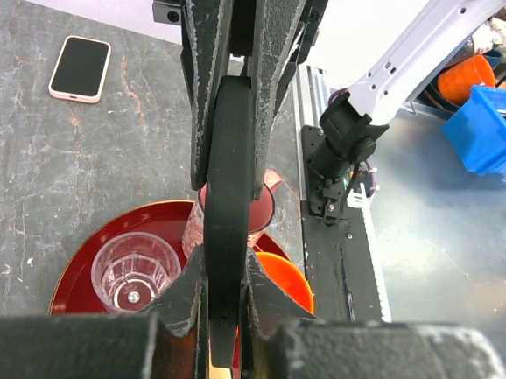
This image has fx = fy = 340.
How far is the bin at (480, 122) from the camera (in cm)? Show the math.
True size ≈ 17.9 cm
Edges: (474, 86), (474, 171)
Apparent size = 171 - 86 = 85 px
Depth = focal length × true size / apparent size = 340 × 17.9 / 85 = 71.6 cm
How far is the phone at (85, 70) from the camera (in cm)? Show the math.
True size ≈ 7.8 cm
Edges: (56, 64), (105, 75)
Apparent size = √((105 - 56)² + (75 - 64)²) = 50 px
Depth = focal length × true size / apparent size = 340 × 7.8 / 50 = 53.0 cm
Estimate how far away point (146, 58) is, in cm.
64.1
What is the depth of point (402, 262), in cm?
55.1
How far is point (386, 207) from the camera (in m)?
0.61
